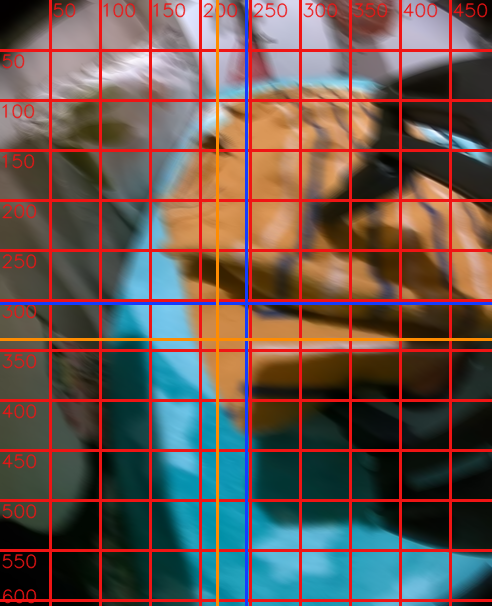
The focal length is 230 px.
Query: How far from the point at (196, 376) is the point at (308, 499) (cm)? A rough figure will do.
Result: About 10 centimeters
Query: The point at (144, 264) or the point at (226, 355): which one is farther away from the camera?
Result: The point at (144, 264)
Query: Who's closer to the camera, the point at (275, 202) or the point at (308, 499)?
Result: The point at (308, 499)
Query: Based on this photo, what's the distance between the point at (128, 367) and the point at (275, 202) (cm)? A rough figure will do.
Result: About 15 centimeters
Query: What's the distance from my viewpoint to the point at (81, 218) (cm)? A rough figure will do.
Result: About 17 centimeters
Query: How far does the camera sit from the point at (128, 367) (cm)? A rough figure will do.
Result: About 15 centimeters
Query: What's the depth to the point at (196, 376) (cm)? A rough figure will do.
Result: About 13 centimeters
